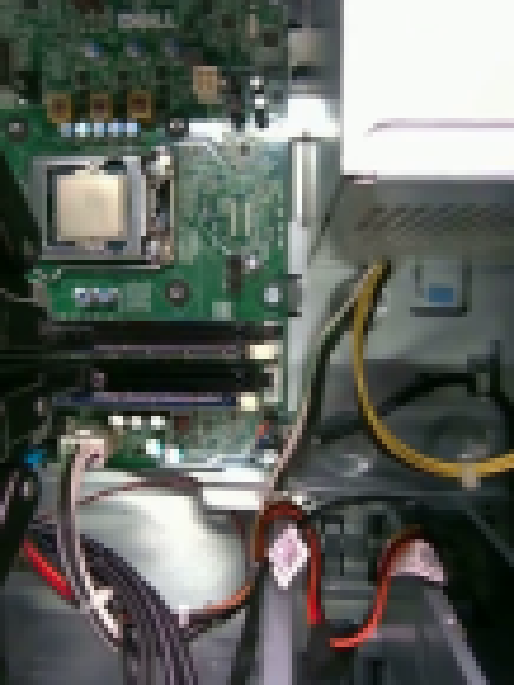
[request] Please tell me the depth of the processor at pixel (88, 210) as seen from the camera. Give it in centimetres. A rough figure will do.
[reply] Approximately 21 cm.
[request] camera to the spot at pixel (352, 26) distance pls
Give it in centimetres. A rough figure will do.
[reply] Approximately 7 cm.
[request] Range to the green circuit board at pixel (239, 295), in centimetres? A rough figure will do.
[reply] Approximately 21 cm.
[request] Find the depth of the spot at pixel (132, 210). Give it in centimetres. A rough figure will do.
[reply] Approximately 21 cm.
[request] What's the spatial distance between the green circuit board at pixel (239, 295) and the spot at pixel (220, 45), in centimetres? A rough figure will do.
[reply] Approximately 11 cm.
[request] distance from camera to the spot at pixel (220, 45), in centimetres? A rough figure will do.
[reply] Approximately 20 cm.
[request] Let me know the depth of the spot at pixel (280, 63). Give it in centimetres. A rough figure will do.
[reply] Approximately 20 cm.
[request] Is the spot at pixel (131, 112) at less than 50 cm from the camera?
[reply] Yes.
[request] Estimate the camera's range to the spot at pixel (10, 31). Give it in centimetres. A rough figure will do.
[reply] Approximately 21 cm.
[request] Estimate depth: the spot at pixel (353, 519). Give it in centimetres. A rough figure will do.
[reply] Approximately 22 cm.
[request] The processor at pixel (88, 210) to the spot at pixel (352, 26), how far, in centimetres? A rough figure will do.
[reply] Approximately 17 cm.
